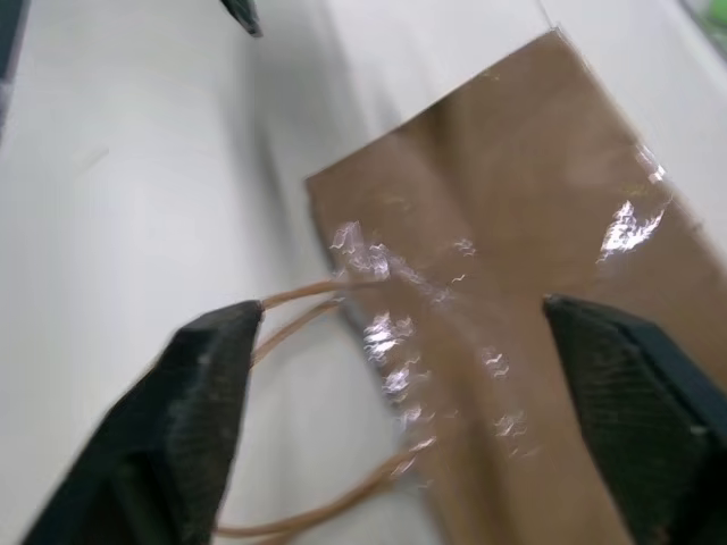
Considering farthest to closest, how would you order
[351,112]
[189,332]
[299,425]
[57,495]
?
[351,112] > [299,425] > [189,332] > [57,495]

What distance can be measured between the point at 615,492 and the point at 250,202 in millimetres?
189

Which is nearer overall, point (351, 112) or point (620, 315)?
point (620, 315)

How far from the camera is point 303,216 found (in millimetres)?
220

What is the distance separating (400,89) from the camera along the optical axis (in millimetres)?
290

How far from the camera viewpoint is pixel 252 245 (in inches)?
8.23

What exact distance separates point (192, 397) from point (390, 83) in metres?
0.270

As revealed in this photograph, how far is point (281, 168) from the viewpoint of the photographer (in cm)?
23.4

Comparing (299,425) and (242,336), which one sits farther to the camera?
(299,425)

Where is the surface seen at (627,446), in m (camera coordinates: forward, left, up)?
(0.072, -0.044, -0.029)

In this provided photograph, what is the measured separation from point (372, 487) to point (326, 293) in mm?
81

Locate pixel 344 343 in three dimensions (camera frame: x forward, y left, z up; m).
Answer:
(0.189, 0.006, -0.031)

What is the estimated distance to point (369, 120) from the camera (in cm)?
26.6

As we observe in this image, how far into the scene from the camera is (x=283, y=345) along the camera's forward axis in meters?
0.187

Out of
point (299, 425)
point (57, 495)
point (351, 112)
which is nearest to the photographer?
point (57, 495)

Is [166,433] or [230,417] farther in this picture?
[230,417]

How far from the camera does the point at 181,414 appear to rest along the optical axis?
6.1 centimetres

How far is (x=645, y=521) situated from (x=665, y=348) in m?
0.027

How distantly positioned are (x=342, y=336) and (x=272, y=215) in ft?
0.235

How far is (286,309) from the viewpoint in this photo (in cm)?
19.5

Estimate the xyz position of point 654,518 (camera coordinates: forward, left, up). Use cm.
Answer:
(6.7, -4.5, -3.7)

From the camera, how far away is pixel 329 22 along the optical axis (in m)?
0.306

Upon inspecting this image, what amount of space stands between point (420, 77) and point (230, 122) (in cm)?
13.7
